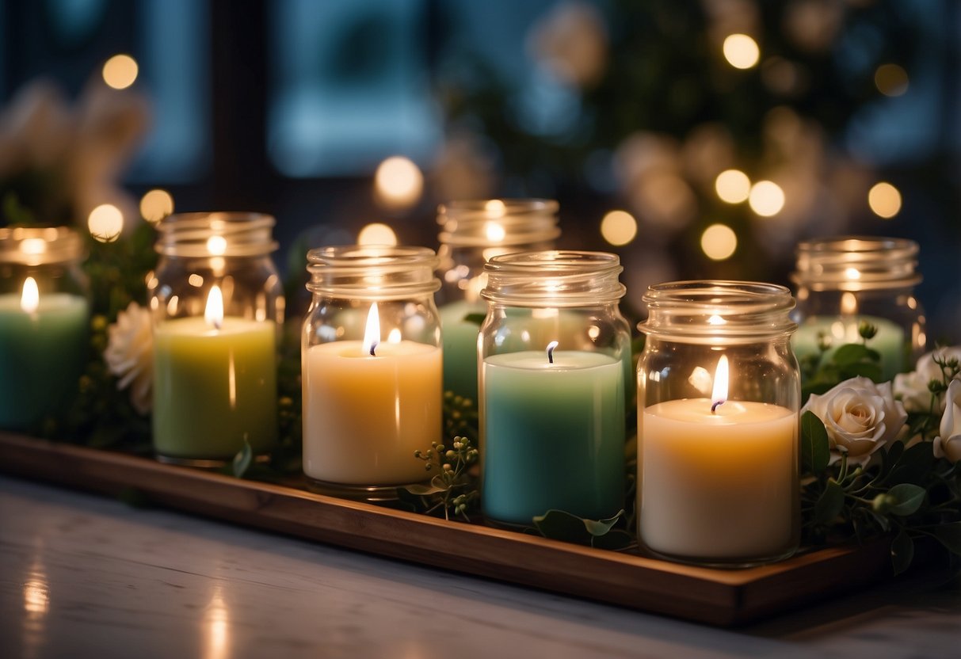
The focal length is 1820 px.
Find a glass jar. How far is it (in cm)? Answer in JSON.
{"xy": [718, 424], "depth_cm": 80.4}
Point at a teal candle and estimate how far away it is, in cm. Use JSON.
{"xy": [551, 436], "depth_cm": 85.4}
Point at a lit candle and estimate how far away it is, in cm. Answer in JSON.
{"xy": [717, 477], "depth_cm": 80.3}
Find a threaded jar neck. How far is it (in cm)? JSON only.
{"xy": [717, 311], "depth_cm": 82.0}
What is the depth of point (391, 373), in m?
0.91
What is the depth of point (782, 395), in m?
0.83
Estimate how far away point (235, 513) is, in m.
0.96
